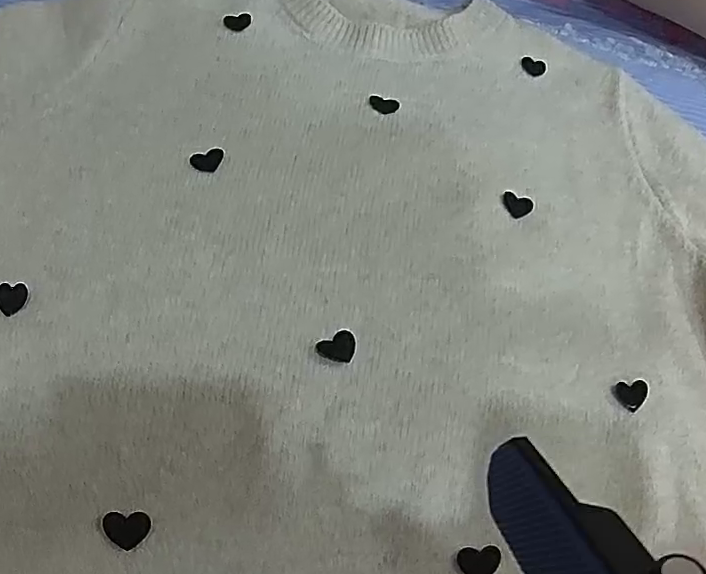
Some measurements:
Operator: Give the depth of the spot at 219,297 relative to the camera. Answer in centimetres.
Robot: about 30.3 centimetres
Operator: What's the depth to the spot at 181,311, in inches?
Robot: about 11.6 inches
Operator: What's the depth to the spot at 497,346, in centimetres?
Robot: about 31.7 centimetres
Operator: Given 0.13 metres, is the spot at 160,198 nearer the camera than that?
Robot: no
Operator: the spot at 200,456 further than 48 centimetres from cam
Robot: no
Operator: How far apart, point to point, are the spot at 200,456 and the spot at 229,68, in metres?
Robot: about 0.263 metres
